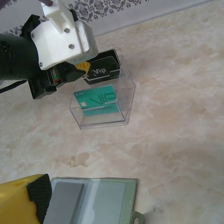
### Please find the distance between the teal cards at (97, 100) and the gripper's fingertips.
a) 0.144 m
b) 0.268 m
c) 0.078 m
b)

